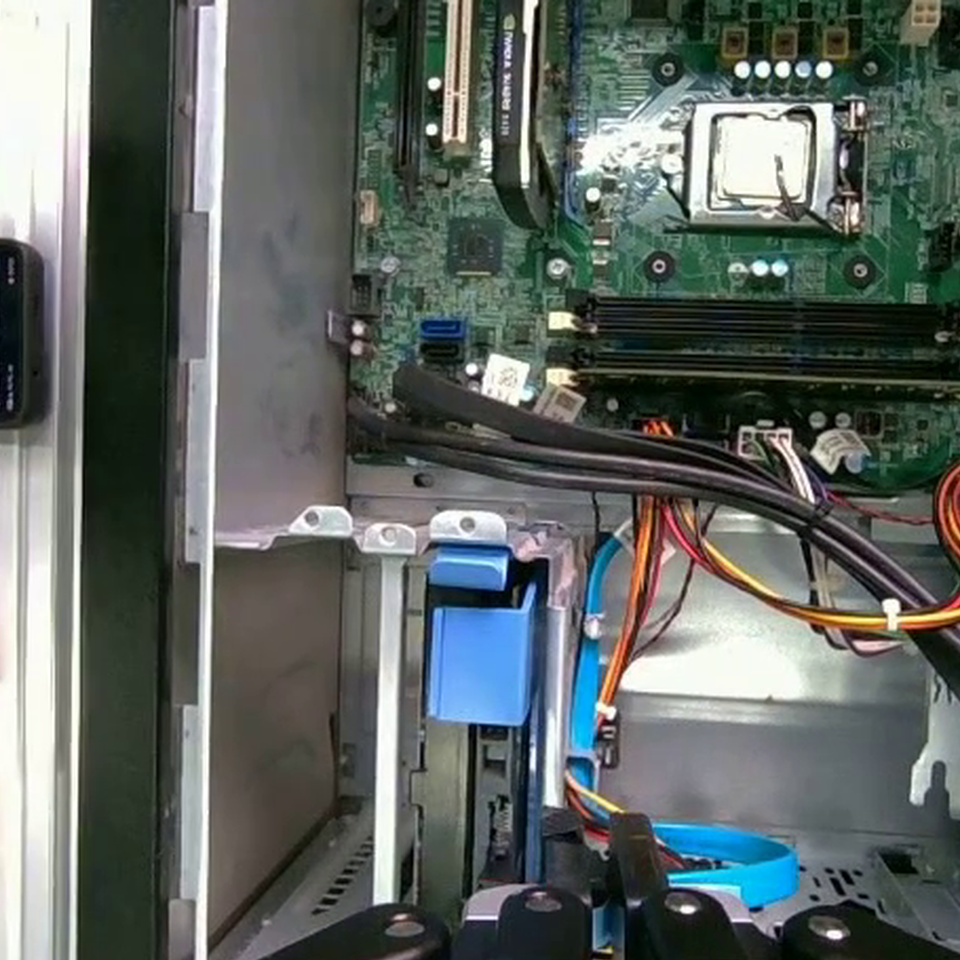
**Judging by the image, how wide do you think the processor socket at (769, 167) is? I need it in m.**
0.046 m or so.

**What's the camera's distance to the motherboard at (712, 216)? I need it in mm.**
The motherboard at (712, 216) sits about 312 mm away.

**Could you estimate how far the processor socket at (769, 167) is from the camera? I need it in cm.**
Somewhere near 30.7 cm.

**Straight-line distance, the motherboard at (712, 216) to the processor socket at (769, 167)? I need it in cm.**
The distance is about 2.7 cm.

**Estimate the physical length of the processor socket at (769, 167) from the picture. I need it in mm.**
It's 65 mm long.

